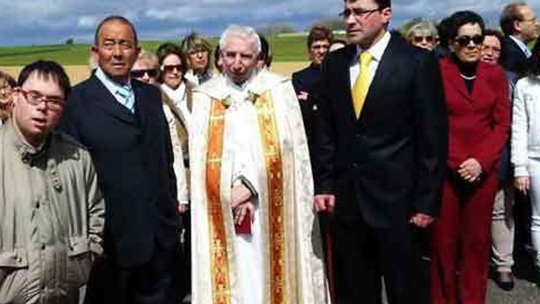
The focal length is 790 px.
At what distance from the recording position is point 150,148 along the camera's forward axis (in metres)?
4.23

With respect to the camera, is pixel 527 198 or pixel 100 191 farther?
pixel 527 198

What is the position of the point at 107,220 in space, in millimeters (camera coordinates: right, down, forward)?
(-846, 355, 4103)

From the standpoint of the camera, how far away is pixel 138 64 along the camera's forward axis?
582cm

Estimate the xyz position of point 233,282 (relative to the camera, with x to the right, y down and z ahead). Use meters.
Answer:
(-0.21, 0.76, 4.61)

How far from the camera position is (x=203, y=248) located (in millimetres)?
4634

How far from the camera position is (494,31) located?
6641 mm

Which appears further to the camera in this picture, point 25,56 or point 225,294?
point 25,56

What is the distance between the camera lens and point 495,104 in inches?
206

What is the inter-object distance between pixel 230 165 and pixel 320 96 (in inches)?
25.5

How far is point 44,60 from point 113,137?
2.46 ft

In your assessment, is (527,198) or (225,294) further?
(527,198)

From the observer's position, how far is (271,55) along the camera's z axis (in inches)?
254

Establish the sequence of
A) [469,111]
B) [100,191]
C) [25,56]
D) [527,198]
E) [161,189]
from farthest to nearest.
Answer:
[25,56], [527,198], [469,111], [161,189], [100,191]

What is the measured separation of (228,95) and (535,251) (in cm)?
294

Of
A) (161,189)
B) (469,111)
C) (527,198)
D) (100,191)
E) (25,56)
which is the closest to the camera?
(100,191)

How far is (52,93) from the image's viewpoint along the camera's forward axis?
3244mm

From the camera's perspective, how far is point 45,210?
3238 millimetres

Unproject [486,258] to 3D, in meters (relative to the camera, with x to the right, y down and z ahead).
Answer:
(1.46, 0.72, 5.34)

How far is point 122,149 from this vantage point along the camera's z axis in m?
4.06

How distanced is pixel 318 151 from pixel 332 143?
107mm

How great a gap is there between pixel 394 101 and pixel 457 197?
4.47 feet

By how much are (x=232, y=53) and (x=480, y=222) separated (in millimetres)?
2098
